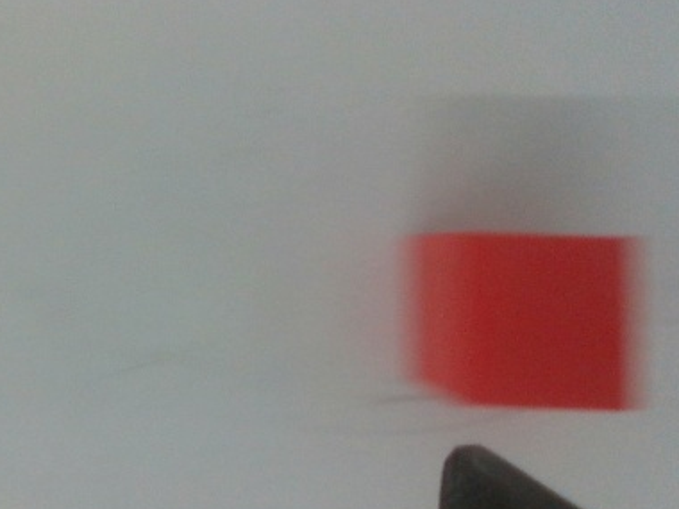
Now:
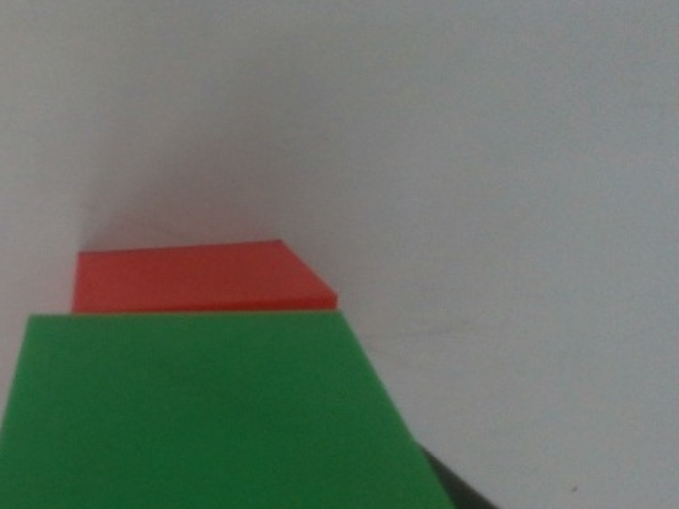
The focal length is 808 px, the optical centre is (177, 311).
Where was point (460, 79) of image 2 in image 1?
[677, 128]
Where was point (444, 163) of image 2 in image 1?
[665, 184]
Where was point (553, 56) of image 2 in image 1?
out of view
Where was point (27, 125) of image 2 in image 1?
[380, 137]
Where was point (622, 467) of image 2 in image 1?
out of view
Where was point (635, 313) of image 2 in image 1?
out of view
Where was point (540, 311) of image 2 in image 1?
out of view
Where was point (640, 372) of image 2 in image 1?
out of view
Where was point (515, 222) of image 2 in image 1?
out of view
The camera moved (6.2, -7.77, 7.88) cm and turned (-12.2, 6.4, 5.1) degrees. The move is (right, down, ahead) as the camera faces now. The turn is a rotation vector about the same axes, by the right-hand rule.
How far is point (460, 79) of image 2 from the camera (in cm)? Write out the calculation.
Match in image 1: (677, 128)
Lens distortion: small
With the camera's turn undone = (677, 128) rotated by (12.2, -6.4, -5.1) degrees = (567, -89)
Disparity in y = -89 - 79 = -168 px
Pixels from centre = -89 - 311 = -400 px
Depth = (focal length * move down - pixels from centre * move ahead) / disparity = (808 * (-7.77) - (-400) * 7.88) / (-168) = (-6278.16 - (-3152)) / (-168) = -3126.16 / (-168) = 18.6 cm
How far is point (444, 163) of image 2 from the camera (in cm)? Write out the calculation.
Match in image 1: (665, 184)
Lens distortion: small
With the camera's turn undone = (665, 184) rotated by (12.2, -6.4, -5.1) degrees = (554, -28)
Disparity in y = -28 - 163 = -191 px
Pixels from centre = -28 - 311 = -339 px
Depth = (focal length * move down - pixels from centre * move ahead) / disparity = (808 * (-7.77) - (-339) * 7.88) / (-191) = (-6278.16 - (-2671.32)) / (-191) = -3606.84 / (-191) = 18.9 cm
